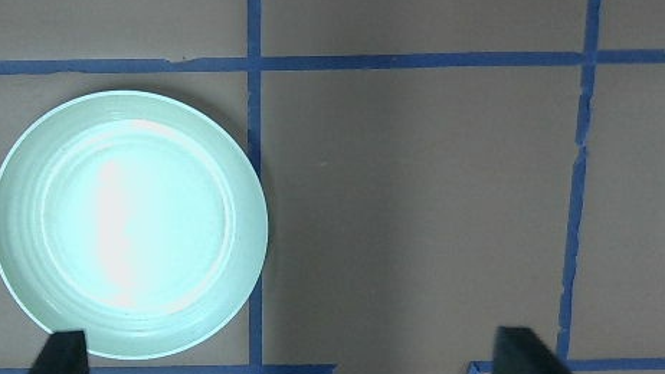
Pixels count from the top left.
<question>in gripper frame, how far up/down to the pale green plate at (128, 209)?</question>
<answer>down by 4.7 cm</answer>
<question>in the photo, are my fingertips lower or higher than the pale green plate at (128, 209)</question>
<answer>lower</answer>
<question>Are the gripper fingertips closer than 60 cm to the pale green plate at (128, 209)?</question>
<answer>yes</answer>
